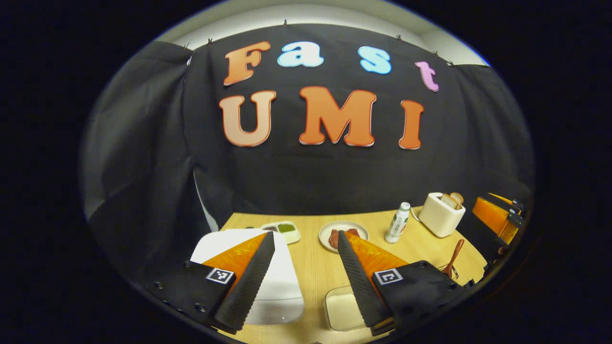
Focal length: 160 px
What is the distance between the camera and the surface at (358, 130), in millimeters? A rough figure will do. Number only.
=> 677
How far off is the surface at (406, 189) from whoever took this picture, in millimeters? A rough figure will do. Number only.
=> 764
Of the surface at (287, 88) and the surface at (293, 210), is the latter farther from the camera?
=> Yes.
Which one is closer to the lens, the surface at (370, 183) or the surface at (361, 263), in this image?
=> surface at (361, 263)
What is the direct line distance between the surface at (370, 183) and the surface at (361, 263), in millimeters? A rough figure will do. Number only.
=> 745
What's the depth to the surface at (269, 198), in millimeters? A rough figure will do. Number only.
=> 852
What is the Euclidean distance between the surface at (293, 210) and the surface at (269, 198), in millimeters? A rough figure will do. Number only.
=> 155
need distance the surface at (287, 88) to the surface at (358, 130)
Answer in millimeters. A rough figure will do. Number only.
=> 424
